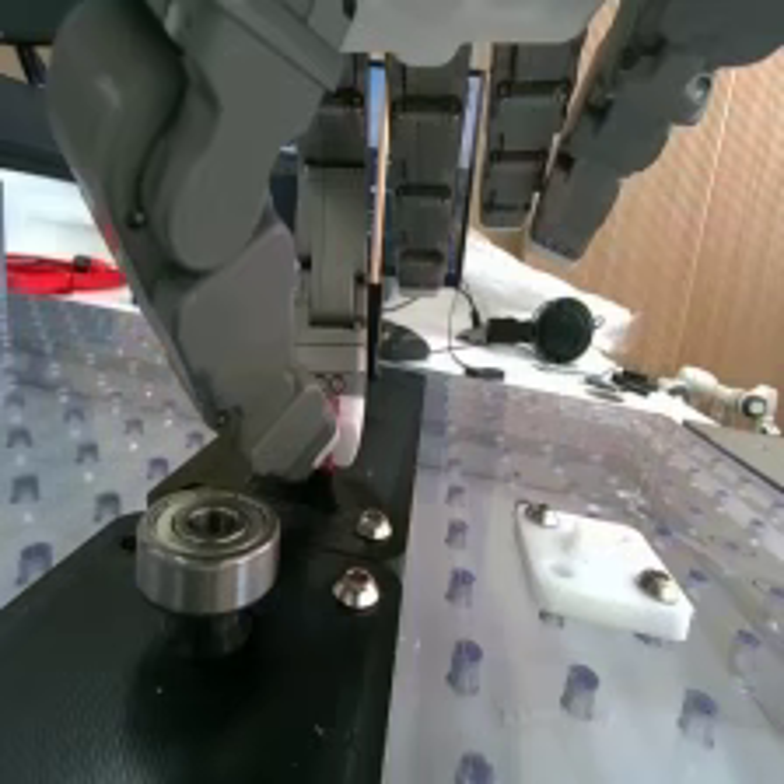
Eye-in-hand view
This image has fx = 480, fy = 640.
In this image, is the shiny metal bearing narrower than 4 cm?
yes
